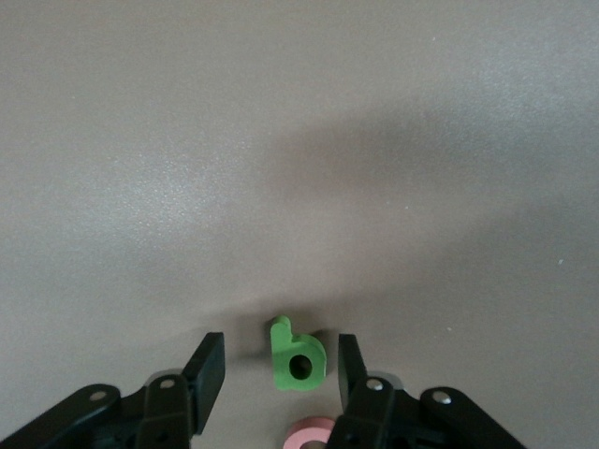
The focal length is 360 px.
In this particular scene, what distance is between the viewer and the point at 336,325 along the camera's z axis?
0.166 meters

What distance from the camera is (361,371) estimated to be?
126 millimetres

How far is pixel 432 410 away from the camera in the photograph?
10.1cm

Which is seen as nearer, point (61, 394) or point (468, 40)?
point (468, 40)

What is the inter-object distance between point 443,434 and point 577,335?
107 mm

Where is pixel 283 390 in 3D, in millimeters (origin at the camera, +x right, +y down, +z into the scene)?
(-9, 77, 172)

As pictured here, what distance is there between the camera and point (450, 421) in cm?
9.6

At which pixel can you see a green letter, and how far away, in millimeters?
[296,354], 161 millimeters

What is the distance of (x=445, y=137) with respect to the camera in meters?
0.151

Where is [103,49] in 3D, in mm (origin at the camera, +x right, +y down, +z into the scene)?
(-85, -76, 153)

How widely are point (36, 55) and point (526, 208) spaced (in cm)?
22.0

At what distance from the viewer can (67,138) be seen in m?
0.160

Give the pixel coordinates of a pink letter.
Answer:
[310, 432]

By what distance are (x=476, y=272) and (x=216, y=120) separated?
0.131 m

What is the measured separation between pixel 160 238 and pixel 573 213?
0.181m

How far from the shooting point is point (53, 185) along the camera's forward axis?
163 millimetres

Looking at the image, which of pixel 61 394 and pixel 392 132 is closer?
pixel 392 132

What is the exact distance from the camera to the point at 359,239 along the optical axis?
0.524 feet
